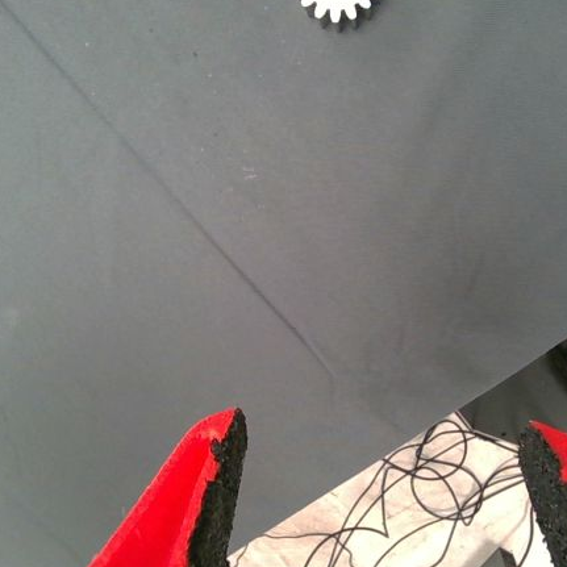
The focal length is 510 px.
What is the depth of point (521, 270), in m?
0.294
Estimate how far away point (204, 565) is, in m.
0.070
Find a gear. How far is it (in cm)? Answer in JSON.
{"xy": [329, 13], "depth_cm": 25.9}
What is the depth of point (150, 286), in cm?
31.2
